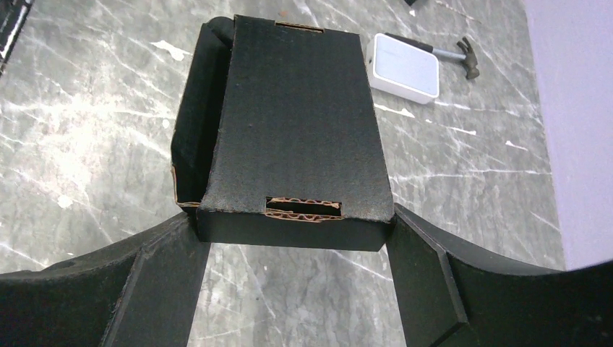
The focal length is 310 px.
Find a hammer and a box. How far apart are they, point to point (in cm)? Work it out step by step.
Hammer: pixel (467, 59), depth ≈ 48.4 cm
Box: pixel (298, 193), depth ≈ 12.1 cm
Difference across the image ≈ 30.7 cm
Depth difference = 48.4 - 12.1 = 36.3 cm
Total distance = sqrt(difference across the image^2 + depth difference^2) = sqrt(30.7^2 + 36.3^2) = 47.5 cm
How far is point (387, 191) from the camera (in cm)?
13.0
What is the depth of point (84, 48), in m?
0.298
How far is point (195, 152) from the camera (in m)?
0.129
